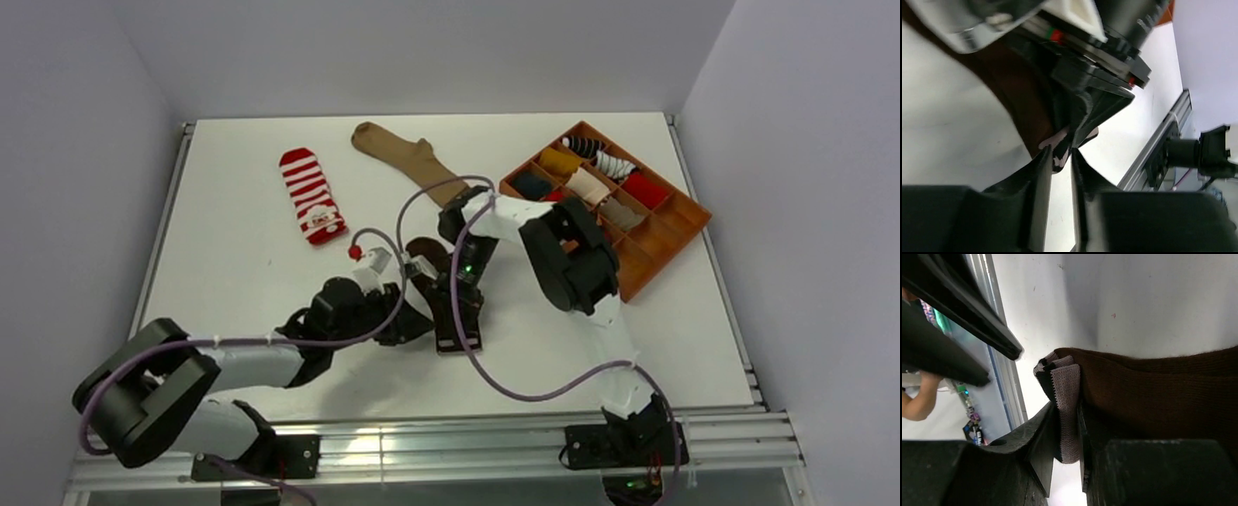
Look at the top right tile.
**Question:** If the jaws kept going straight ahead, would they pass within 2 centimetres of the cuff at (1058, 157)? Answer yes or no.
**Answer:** no

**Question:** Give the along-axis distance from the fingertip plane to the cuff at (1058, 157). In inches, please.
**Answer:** 0.7 inches forward.

